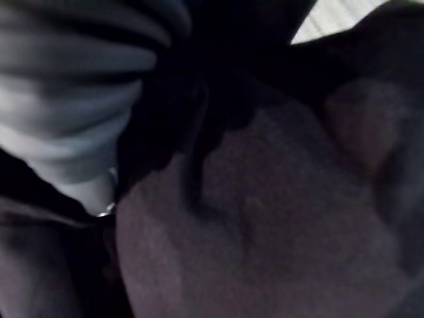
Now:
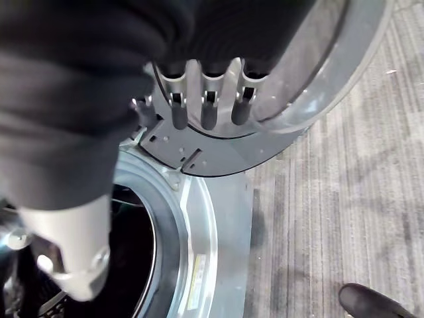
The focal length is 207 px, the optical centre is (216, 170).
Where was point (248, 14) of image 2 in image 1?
on the gripper
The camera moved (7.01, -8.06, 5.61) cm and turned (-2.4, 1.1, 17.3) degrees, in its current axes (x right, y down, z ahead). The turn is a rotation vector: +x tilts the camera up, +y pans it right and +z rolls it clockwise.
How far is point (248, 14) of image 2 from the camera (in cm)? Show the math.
In image 1: it moves with the camera, so can't triangulate
Depth by eye: about 5.5 cm
